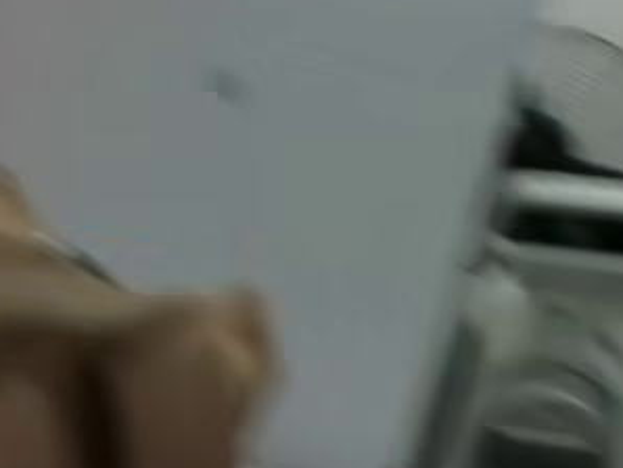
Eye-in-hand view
How distant is pixel column 7, row 132 from pixel column 99, row 107?
A) 0.124m B) 0.071m C) 0.041m
B

How far is pixel column 99, row 107 from me, looking through this camera?
A) 0.449m B) 0.918m
B

What distance separates pixel column 414, row 237 from the camera?
A) 0.262m B) 0.935m C) 0.495m D) 0.139m
B

At what distance from the camera does pixel column 391, row 222 appear?
A) 0.931m B) 1.313m
A

